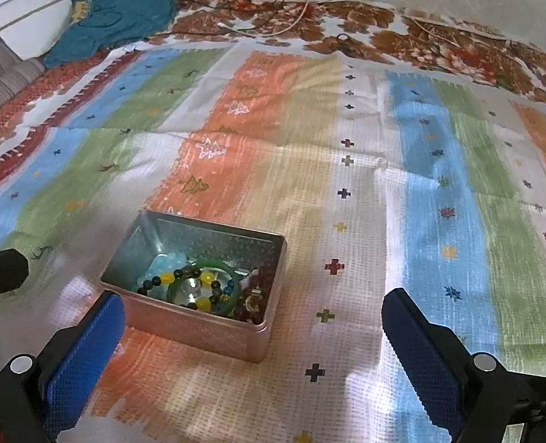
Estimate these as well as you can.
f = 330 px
Query: how far away is the spot at (321, 179) from the camera in this shot
Result: About 41.6 cm.
Query: Does the spot at (32, 319) lie farther from the camera than the spot at (149, 161)?
Result: No.
Query: which is nearer, the spot at (96, 360) or the spot at (250, 91)
Result: The spot at (96, 360).
Query: The spot at (72, 180) closer than the spot at (75, 266)?
Result: No.
Query: How far is the spot at (32, 319) from the spot at (149, 161)?
Result: About 26.9 cm.
Query: Compute the norm of the vector from the spot at (250, 91) to the spot at (96, 360).
Result: About 56.3 cm.
Query: How far is the spot at (321, 179) located from the spot at (75, 266)?
Result: About 30.8 cm.
